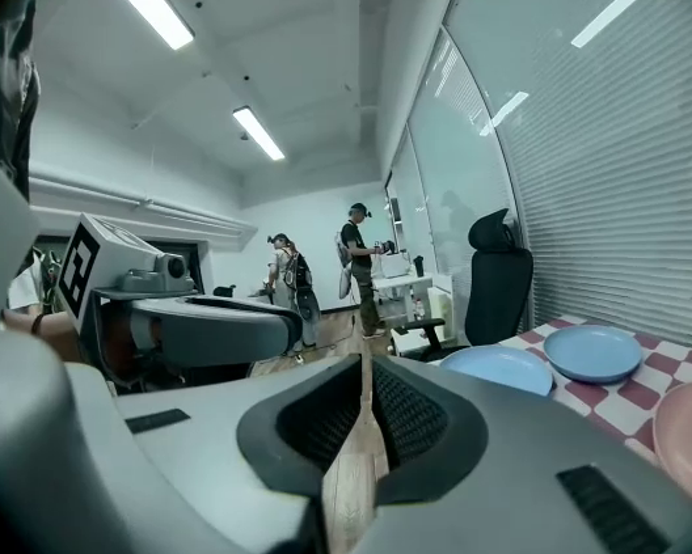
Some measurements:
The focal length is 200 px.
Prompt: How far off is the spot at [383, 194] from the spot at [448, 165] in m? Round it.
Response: 2.7 metres.

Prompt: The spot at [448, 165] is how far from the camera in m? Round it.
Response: 1.1 metres.

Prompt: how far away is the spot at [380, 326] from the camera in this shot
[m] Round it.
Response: 2.8 metres.

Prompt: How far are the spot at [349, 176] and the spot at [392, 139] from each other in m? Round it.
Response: 1.6 metres.

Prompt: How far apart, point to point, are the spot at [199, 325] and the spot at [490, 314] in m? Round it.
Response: 1.0 metres.

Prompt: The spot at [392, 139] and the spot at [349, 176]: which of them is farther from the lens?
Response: The spot at [349, 176].

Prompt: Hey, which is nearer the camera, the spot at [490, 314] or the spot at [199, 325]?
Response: The spot at [199, 325].

